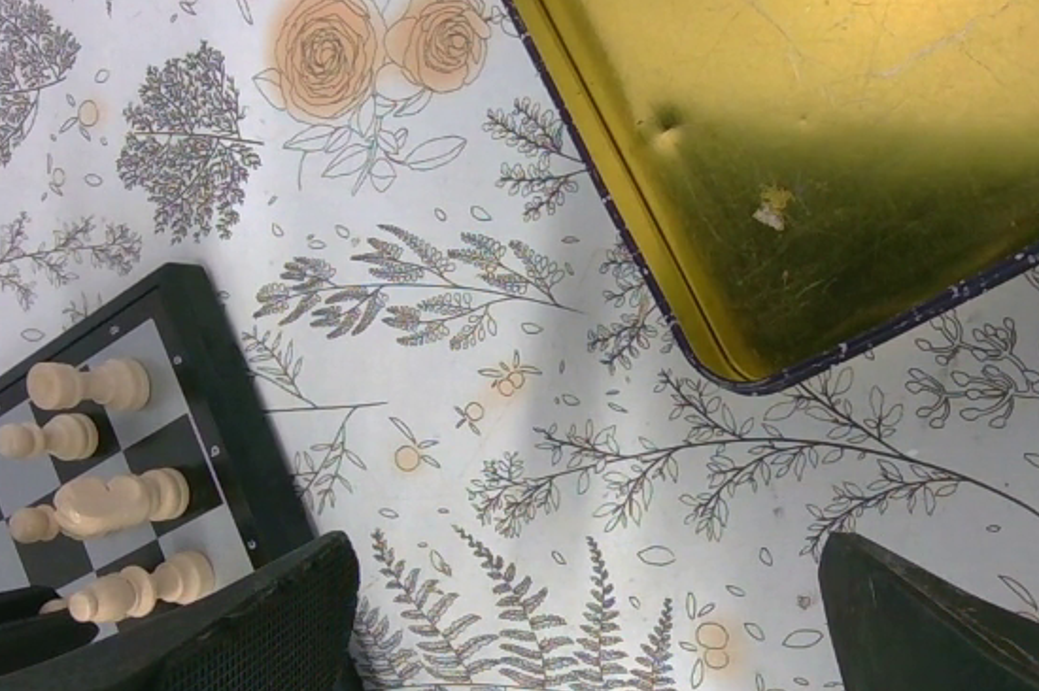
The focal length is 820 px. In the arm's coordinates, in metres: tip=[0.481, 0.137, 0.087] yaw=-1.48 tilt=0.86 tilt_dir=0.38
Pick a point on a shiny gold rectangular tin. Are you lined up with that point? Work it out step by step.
Shiny gold rectangular tin: pixel (851, 140)
Spot straight below the gripper: (689, 497)
Gap right in the image ≈ 0.043 m
Gap up in the image ≈ 0.091 m
Image right, in the arm's axes = (cos(yaw), sin(yaw)) = (cos(-1.48), sin(-1.48)) = (0.091, -0.996)
Image up, in the arm's axes = (-sin(yaw), cos(yaw)) = (0.996, 0.091)
Move = gap right × image right + gap up × image up = 0.043 × (0.091, -0.996) + 0.091 × (0.996, 0.091) = (0.095, -0.035) m
Target = tip + move = (0.481, 0.137) + (0.095, -0.035) = (0.576, 0.102) m
Distance to move = √(0.095² + (-0.035)²) = 0.101 m
Lined up (within 0.02 m)? 0.101 ≥ 0.02, so no
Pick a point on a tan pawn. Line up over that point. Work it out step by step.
Tan pawn: pixel (112, 384)
Spot straight below the gripper: (689, 497)
Gap right in the image ≈ -0.176 m
Gap up in the image ≈ 0.034 m
Image right, in the arm's axes = (cos(yaw), sin(yaw)) = (cos(-1.48), sin(-1.48)) = (0.091, -0.996)
Image up, in the arm's axes = (-sin(yaw), cos(yaw)) = (0.996, 0.091)
Move = gap right × image right + gap up × image up = -0.176 × (0.091, -0.996) + 0.034 × (0.996, 0.091) = (0.018, 0.178) m
Target = tip + move = (0.481, 0.137) + (0.018, 0.178) = (0.499, 0.315) m
Distance to move = √(0.018² + 0.178²) = 0.179 m
Lined up before the move (within 0.02 m)? 0.179 ≥ 0.02, so no
